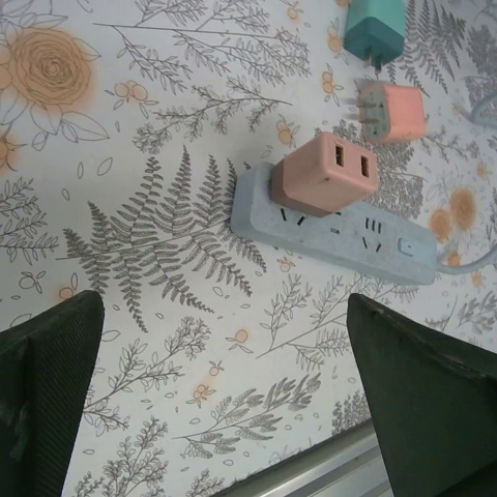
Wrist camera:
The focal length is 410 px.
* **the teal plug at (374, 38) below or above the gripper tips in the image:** above
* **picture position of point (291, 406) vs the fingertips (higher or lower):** lower
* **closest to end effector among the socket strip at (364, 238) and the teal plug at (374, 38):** socket strip
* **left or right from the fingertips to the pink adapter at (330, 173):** right
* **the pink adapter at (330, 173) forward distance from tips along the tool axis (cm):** 7.8
